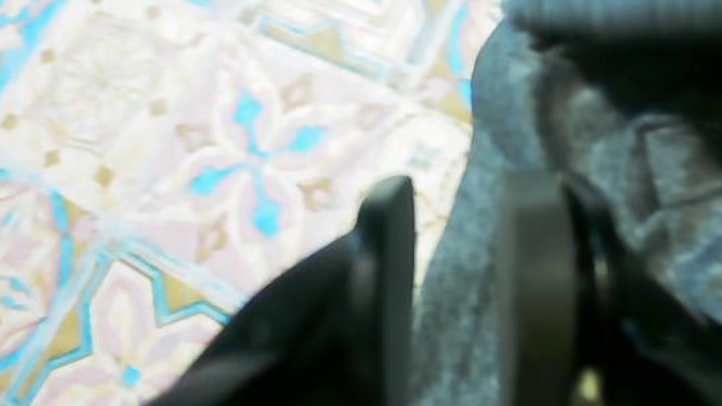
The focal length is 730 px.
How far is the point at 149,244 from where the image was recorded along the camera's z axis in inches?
12.06

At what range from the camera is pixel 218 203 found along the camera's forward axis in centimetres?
30.3

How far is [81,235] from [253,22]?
11.7cm

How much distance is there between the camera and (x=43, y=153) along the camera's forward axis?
1.184 ft

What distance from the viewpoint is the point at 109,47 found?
377mm

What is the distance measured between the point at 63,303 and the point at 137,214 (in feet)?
0.147

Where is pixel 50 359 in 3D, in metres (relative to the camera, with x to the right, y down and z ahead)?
(-0.117, 0.061, 0.299)

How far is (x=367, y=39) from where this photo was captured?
31.1cm

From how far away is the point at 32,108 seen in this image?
1.246 feet

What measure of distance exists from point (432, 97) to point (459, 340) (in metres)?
0.101

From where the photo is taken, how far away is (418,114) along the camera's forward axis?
0.927ft

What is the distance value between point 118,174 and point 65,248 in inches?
1.48

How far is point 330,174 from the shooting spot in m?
0.288

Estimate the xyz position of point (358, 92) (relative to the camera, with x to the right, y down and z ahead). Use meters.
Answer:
(0.000, -0.044, 0.301)

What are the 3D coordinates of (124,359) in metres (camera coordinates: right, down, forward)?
(-0.086, 0.059, 0.284)

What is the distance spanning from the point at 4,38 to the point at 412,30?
0.229 metres

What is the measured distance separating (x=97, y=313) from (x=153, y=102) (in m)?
0.100

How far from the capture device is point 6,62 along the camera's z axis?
0.404 metres
